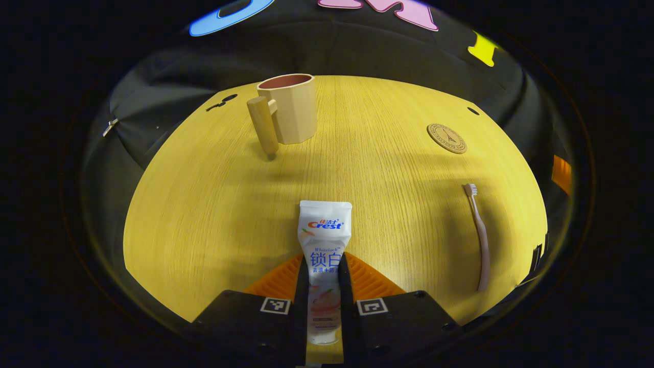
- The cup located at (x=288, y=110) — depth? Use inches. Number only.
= 7.1
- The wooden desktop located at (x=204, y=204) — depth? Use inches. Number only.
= 6.9
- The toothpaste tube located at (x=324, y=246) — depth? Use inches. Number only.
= 4.9
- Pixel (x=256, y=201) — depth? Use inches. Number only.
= 7.1
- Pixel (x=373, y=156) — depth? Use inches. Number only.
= 8.4
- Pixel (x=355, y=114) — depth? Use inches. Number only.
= 10.7
